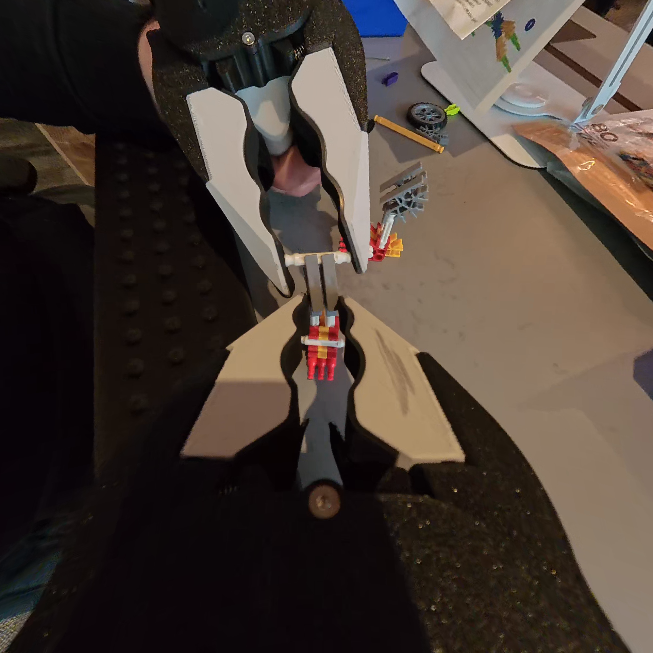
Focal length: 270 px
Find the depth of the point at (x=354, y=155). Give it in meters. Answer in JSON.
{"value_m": 0.127}
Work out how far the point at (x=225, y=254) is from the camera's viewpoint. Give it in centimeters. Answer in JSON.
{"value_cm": 19.8}
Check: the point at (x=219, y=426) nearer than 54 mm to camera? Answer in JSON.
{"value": false}
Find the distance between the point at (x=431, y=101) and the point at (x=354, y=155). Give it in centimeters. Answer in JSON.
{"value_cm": 30.6}
